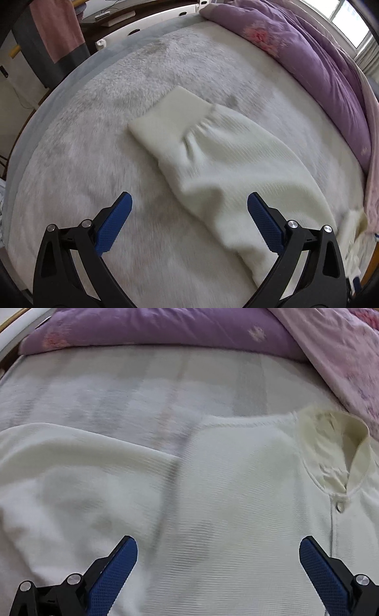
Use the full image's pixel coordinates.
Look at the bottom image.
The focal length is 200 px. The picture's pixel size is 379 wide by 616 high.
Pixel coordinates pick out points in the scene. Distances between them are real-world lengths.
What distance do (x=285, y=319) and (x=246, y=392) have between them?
8.85 inches

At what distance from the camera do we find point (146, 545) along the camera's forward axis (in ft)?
0.673

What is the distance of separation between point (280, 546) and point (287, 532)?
0.068 feet

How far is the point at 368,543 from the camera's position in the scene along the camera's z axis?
0.194 metres

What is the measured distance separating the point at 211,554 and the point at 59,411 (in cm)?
33.8

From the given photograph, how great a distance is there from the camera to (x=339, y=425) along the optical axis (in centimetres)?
28.9

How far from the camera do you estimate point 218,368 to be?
0.353 metres

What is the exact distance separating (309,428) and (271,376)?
0.138 metres

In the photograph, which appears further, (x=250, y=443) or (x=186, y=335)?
(x=186, y=335)

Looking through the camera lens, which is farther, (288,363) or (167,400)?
(288,363)

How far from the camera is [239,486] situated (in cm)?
22.1

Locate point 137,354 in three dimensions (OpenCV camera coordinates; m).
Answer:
(-0.116, -0.229, 0.373)

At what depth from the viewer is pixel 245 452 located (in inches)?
9.67

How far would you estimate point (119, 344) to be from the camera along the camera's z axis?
39.5cm

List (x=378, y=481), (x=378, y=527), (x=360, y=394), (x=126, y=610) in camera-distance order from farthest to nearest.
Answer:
(x=360, y=394) → (x=378, y=481) → (x=378, y=527) → (x=126, y=610)

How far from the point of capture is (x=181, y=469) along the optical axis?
0.231 meters

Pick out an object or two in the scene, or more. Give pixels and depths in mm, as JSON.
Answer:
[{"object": "purple comforter", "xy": [184, 312], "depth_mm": 347}, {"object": "collar", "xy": [341, 432], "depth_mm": 289}, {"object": "snap placket", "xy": [331, 530], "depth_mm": 209}]

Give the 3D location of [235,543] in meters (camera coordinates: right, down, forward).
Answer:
(0.046, 0.083, 0.190)
